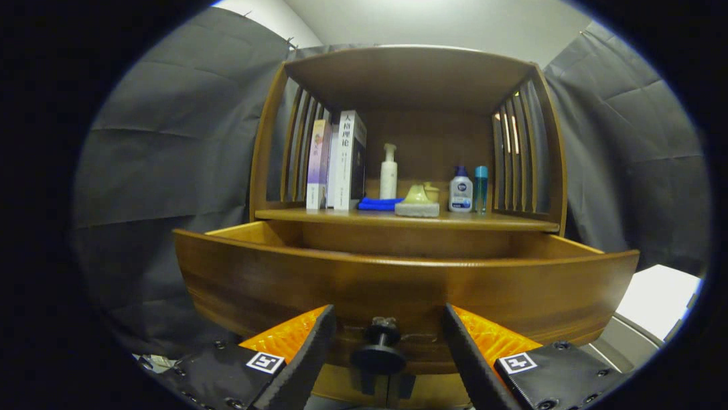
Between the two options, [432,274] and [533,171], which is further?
[533,171]

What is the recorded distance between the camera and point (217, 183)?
796 mm

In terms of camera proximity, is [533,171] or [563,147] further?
[533,171]

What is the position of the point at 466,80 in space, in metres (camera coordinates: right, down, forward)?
(0.233, -0.362, 0.415)

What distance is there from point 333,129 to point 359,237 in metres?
0.32

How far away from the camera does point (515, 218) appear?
36.5 cm

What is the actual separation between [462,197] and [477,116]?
0.35 meters

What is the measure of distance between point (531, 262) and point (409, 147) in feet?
1.94

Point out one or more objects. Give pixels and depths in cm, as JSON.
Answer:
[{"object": "blue cloth", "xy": [379, 203], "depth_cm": 50.8}, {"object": "drawer", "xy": [402, 289], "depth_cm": 14.1}, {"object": "books", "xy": [343, 159], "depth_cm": 49.3}]

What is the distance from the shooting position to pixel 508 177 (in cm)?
48.1

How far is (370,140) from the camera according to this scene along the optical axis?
0.69 m

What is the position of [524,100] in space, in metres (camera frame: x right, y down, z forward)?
(0.355, -0.295, 0.351)

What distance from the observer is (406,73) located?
0.43m

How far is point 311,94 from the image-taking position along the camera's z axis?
547 millimetres

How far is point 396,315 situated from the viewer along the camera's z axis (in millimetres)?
143

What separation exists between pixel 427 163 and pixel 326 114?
38.0 cm

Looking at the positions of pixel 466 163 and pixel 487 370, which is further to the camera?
pixel 466 163

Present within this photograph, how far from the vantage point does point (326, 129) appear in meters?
0.50
